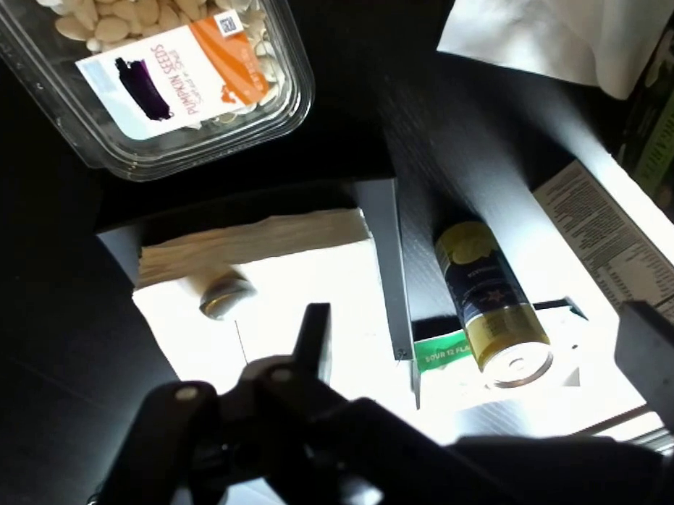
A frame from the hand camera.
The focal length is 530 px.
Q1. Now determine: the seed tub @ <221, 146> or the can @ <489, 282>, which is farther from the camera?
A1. the can

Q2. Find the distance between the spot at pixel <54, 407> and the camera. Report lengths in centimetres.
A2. The depth is 56.8 centimetres.

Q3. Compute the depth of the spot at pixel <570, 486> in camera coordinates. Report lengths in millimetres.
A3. That's 83 millimetres.

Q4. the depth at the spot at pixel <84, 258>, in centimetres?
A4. Close to 45.1 centimetres.

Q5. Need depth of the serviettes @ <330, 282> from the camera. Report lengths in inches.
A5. Estimated at 14.7 inches.

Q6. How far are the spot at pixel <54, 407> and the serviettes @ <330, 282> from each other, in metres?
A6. I'd say 0.372 metres.

